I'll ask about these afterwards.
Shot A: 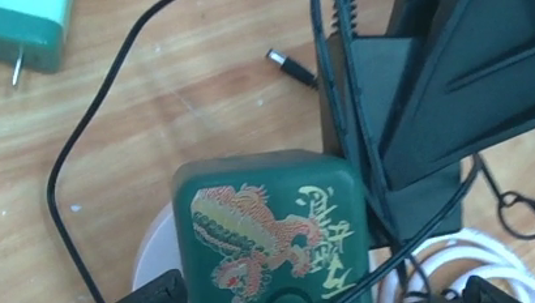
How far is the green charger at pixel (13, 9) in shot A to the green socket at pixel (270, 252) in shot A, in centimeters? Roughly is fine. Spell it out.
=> seventeen centimetres
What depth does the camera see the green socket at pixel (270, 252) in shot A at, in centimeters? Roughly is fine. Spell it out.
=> sixteen centimetres
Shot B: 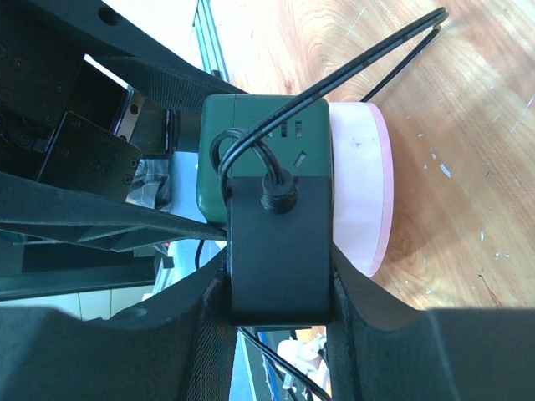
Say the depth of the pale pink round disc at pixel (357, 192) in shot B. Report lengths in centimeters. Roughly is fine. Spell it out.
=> sixteen centimetres
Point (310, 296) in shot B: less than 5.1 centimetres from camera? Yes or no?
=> no
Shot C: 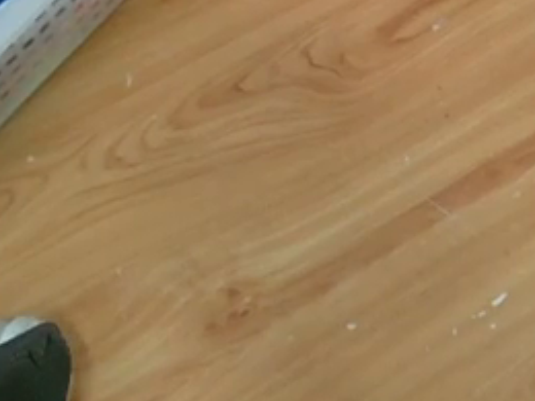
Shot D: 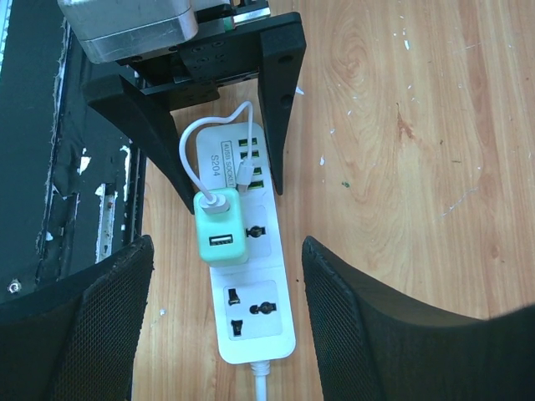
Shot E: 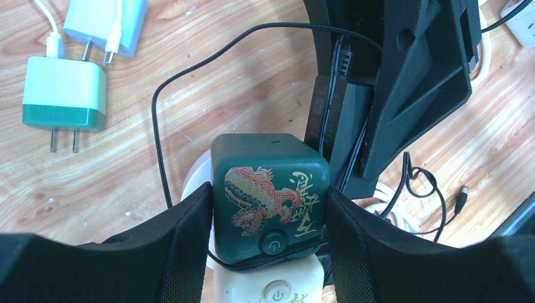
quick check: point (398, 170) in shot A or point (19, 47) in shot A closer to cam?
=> point (398, 170) in shot A
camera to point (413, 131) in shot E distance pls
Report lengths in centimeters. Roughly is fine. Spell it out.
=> sixteen centimetres
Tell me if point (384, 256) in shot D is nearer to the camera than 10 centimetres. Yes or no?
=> no
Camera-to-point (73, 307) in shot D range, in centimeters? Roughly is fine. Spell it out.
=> eight centimetres
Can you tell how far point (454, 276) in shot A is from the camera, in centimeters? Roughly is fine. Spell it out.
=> thirty centimetres
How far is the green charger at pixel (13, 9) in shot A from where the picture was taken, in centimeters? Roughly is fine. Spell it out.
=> twenty-five centimetres
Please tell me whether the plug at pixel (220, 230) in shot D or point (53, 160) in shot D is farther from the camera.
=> point (53, 160) in shot D
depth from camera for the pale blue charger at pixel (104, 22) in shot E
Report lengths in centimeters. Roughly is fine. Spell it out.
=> eighteen centimetres
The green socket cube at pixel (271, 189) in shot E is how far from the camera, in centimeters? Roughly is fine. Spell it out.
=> thirteen centimetres
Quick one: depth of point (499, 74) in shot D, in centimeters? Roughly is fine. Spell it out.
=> thirty centimetres
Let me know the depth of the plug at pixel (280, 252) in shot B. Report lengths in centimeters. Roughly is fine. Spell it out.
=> ten centimetres
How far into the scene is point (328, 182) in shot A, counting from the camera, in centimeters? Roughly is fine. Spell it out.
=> sixteen centimetres
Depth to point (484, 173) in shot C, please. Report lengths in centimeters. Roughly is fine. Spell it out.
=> forty-three centimetres
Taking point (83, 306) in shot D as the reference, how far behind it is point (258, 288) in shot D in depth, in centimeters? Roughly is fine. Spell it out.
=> fifteen centimetres
